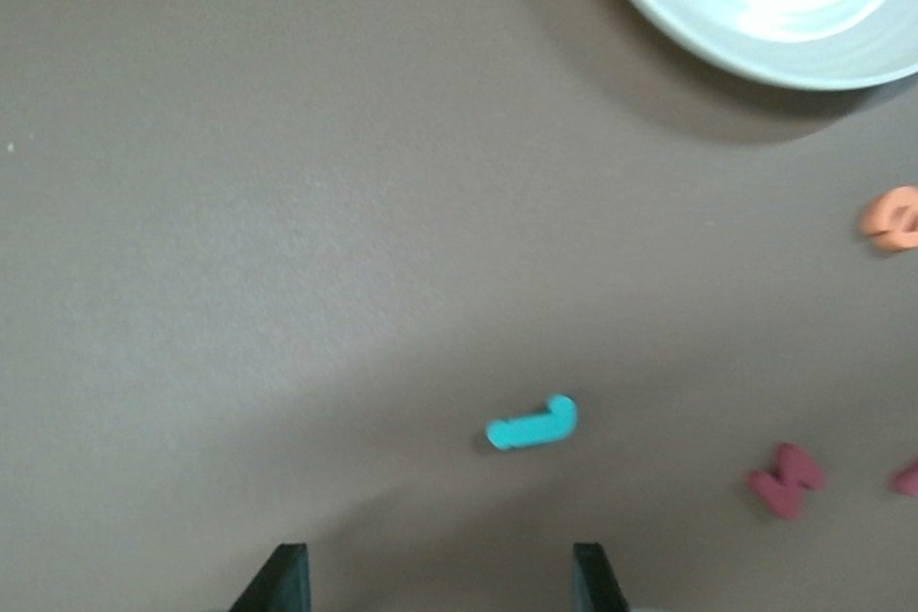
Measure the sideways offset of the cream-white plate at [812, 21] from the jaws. right by 14.6 centimeters
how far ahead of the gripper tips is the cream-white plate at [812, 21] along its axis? 10.0 centimeters
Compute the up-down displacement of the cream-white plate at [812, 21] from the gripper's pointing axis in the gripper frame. up by 18.3 centimeters
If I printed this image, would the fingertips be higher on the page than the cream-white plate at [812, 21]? no
